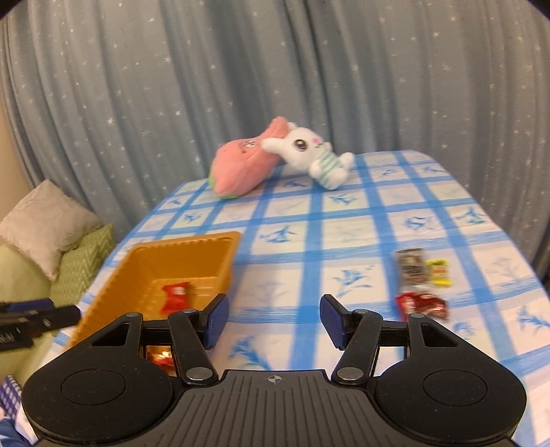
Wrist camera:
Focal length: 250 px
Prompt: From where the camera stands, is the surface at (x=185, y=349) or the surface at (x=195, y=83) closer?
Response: the surface at (x=185, y=349)

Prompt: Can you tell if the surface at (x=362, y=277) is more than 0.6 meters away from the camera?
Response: no

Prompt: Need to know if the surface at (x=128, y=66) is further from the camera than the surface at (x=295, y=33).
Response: yes

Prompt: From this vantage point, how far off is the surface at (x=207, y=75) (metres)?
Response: 0.674 meters

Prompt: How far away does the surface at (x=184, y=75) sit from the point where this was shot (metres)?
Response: 0.683 meters

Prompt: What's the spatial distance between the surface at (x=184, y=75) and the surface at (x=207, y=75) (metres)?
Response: 0.089 meters

